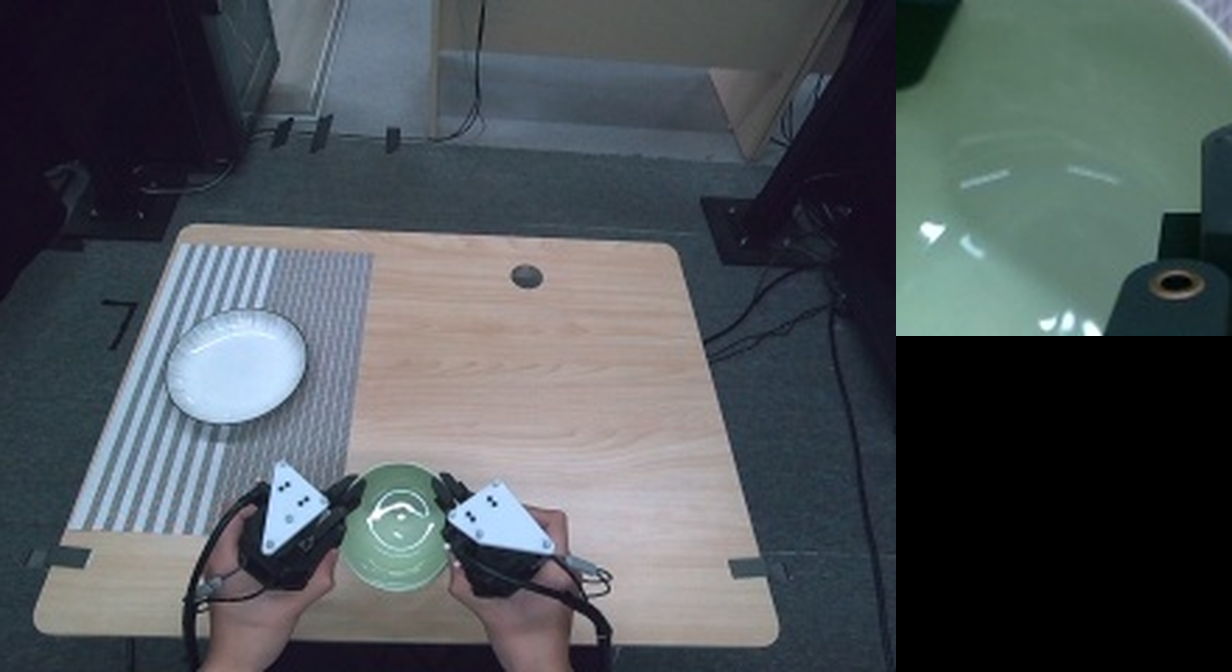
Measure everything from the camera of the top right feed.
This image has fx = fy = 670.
Measured from the camera, the spot at (993, 214) is 164 mm away.
The photo places the bowl seen at (952, 202) at a depth of 164 mm.
From the viewpoint of this photo, the spot at (1190, 303) is 64 mm away.
The z-distance from the camera to the spot at (971, 195) is 164 mm.
